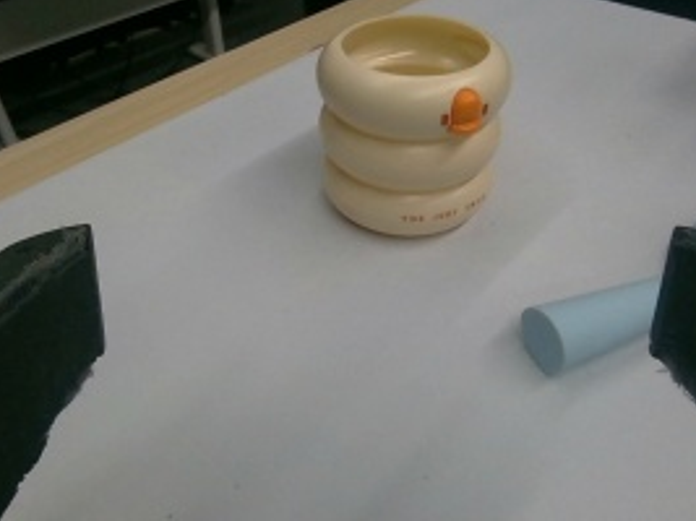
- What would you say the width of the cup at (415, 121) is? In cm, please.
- Looks like 9.5 centimetres.
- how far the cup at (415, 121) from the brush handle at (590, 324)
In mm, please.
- I get 121 millimetres.
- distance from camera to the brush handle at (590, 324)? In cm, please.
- Estimated at 25.0 centimetres.
